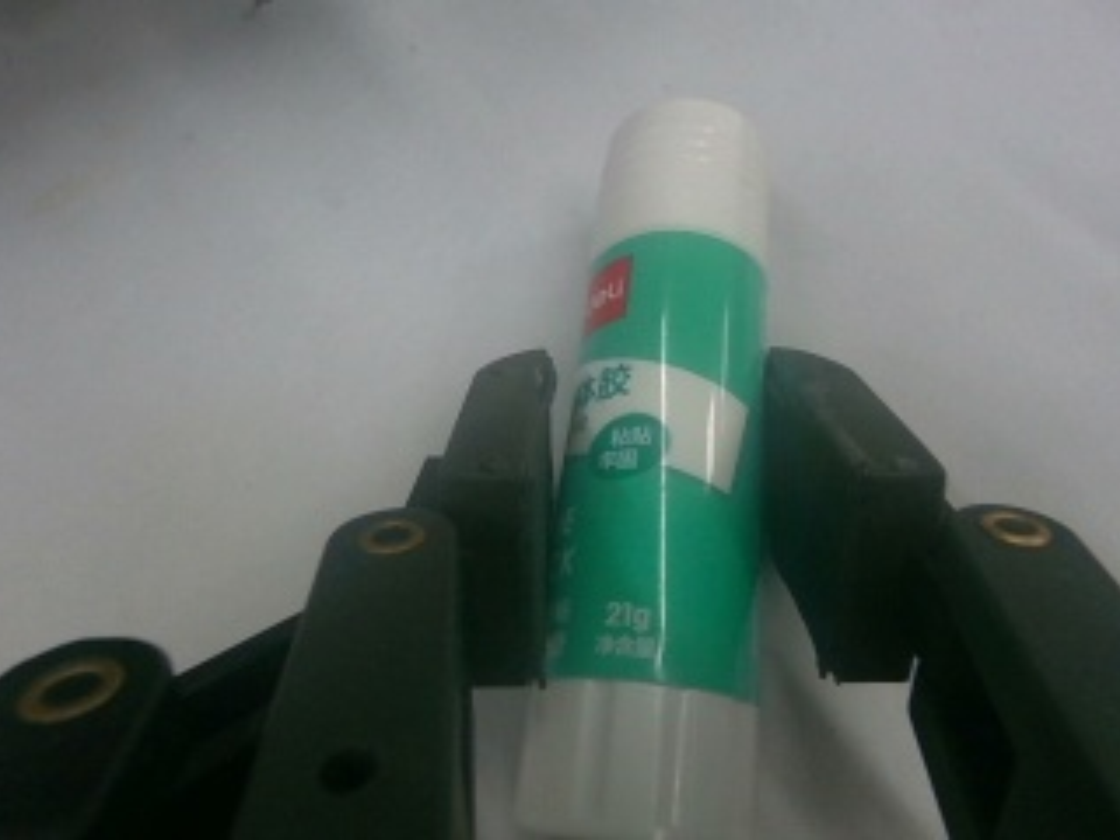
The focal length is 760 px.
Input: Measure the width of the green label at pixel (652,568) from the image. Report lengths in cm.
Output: Approximately 2.0 centimetres.
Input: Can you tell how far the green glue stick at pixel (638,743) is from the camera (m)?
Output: Approximately 0.067 metres.
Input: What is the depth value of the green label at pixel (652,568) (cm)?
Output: Approximately 7.3 centimetres.
